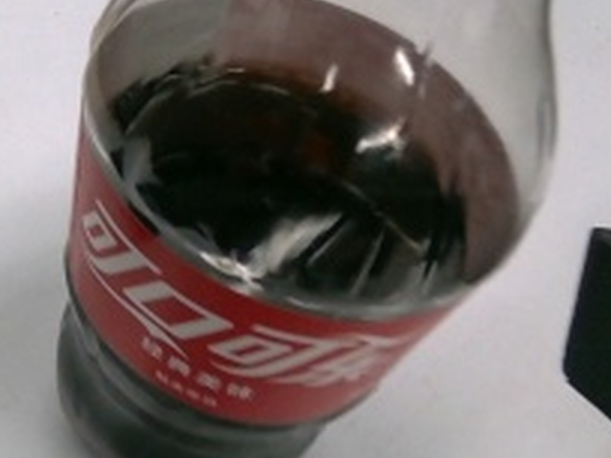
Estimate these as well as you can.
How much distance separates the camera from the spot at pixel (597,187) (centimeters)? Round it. 28 centimeters
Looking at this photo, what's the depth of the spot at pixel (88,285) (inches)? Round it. 4 inches
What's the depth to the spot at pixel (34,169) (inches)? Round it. 7 inches
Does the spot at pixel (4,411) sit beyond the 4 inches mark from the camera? yes
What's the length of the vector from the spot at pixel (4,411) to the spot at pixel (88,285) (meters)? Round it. 0.08 meters
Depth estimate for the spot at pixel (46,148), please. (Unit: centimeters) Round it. 19 centimeters
